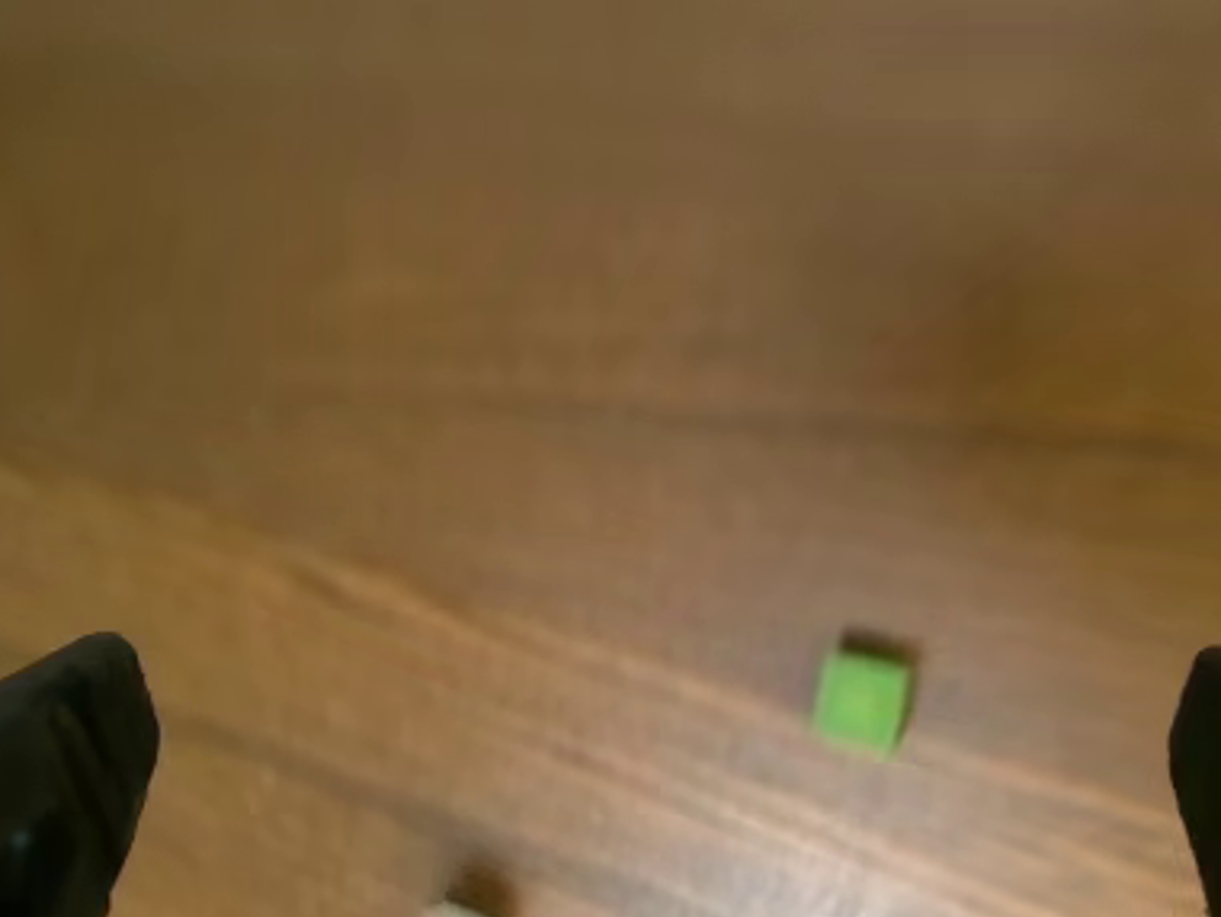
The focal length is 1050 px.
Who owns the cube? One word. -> Unknown
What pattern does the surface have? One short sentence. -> It has brown wood grain with darker and lighter streaks.
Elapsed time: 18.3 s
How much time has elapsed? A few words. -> 18.3 seconds
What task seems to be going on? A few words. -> Possibly picking up a small block
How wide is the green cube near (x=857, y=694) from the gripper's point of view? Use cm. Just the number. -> 2.7
